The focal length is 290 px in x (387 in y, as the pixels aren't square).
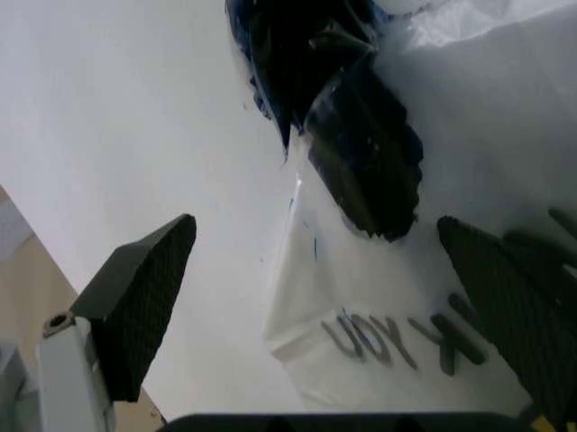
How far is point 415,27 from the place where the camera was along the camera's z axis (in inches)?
4.69

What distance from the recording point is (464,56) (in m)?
0.112

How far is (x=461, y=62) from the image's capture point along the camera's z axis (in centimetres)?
11.3

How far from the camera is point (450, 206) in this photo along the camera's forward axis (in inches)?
5.26
